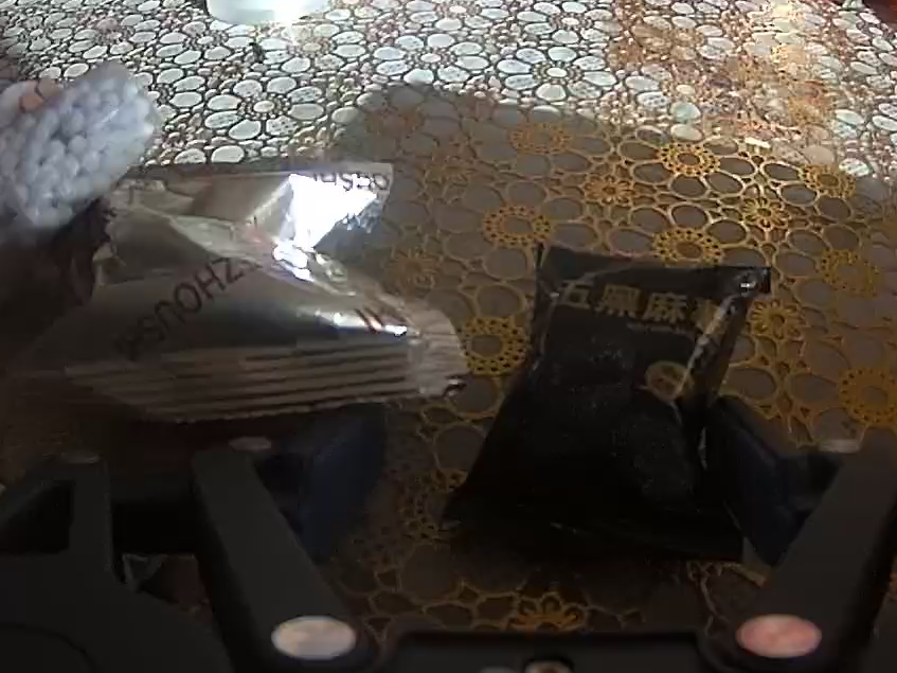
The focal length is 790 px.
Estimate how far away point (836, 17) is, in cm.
36.5
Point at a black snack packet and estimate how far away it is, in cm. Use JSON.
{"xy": [594, 447], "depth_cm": 13.2}
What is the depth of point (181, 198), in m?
0.17
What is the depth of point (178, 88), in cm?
27.1
